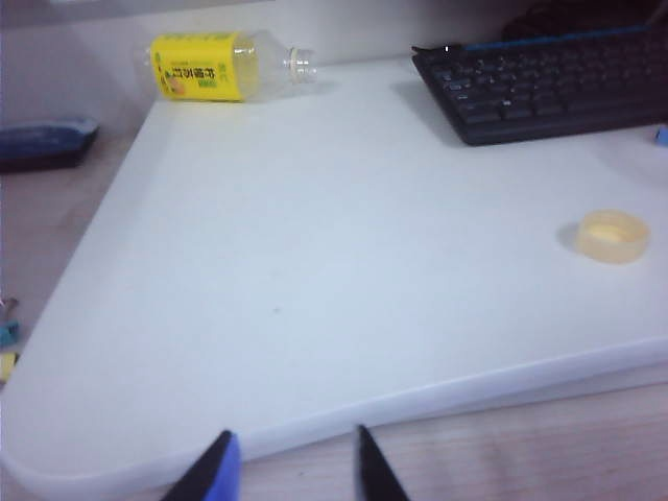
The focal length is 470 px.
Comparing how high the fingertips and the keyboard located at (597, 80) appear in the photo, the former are lower.
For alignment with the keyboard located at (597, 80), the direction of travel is right.
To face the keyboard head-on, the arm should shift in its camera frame up.
